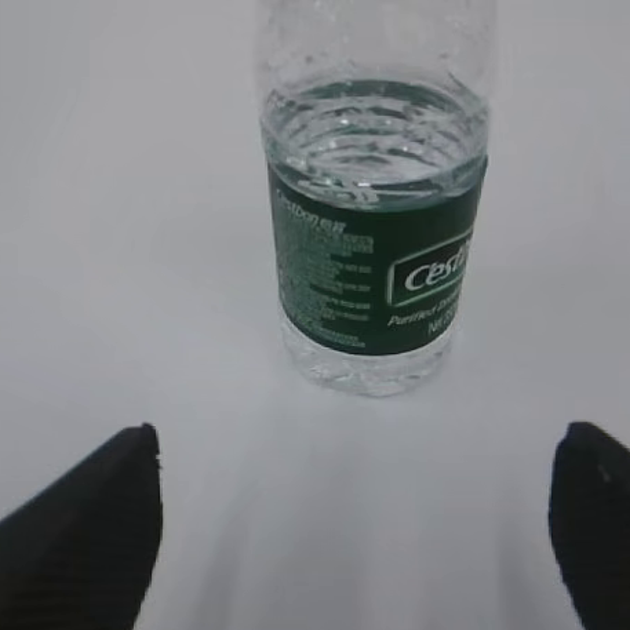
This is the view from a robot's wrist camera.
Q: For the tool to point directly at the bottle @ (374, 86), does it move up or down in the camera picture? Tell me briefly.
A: Up from the camera's view.
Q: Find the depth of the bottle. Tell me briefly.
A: Somewhere near 15.9 centimeters.
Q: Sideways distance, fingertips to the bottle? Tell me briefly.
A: Approximately 0.7 centimeters to the right.
